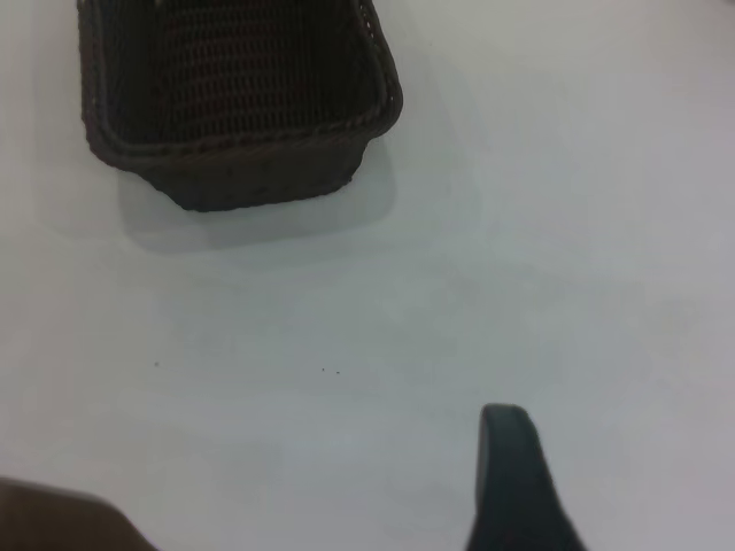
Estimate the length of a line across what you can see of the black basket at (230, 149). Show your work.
Actual size ≈ 19.9 cm
Opposite edges: (82, 106), (402, 106)
Size in the image = 402 − 82 = 320 px
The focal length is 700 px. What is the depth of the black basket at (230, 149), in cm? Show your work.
Depth = focal length × actual size ÷ size in the image = 700 × 19.9 ÷ 320 = 43.5 cm
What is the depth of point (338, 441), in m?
0.437
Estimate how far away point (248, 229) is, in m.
0.514
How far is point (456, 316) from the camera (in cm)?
48.8
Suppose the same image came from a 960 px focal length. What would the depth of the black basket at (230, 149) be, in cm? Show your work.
Depth = focal length × actual size ÷ size in the image = 960 × 19.9 ÷ 320 = 59.7 cm
